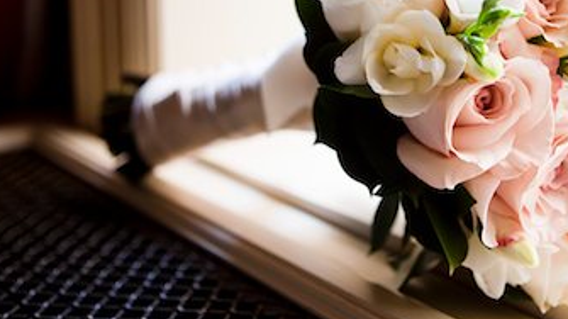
Can you tell whether the white ribbon wrap is broader than 0.92 inches? Answer: Yes.
Between the pink rose bloom at column 482, row 128 and the white ribbon wrap, which is nearer the lens? Answer: The pink rose bloom.
Estimate, in the real 3D scene, the distance from the bridal bouquet at column 495, row 56 to the white ribbon wrap at column 221, row 104. Answer: ~9.7 inches.
What's the overall length of the pink rose bloom at column 482, row 128? Answer: ~2.7 inches.
